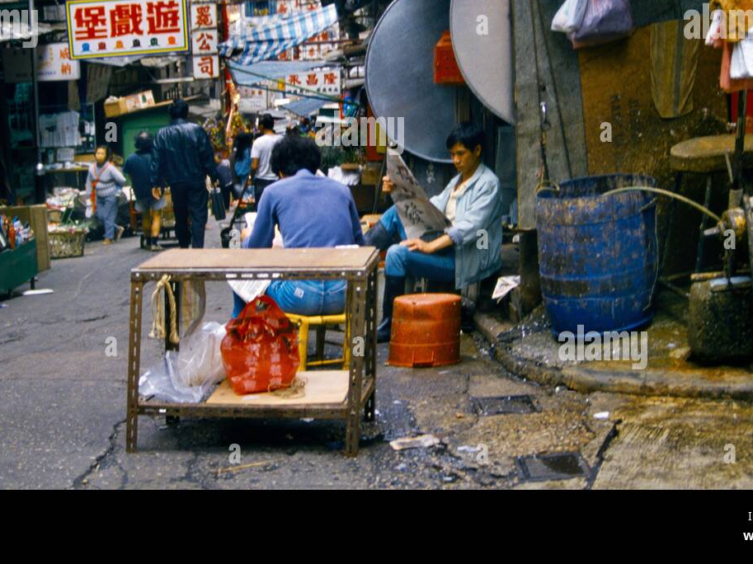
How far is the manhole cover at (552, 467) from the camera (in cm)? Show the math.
Endpoints: (518, 470), (586, 463)
Physical size ≈ 34.9 cm
Apparent size = sqrt((586 - 518)^2 + (470 - 463)^2) = 68 px
Focal length ≈ 980 px
Distance = focal length * physical size / apparent size = 980 * 34.9 / 68 = 503.0 cm
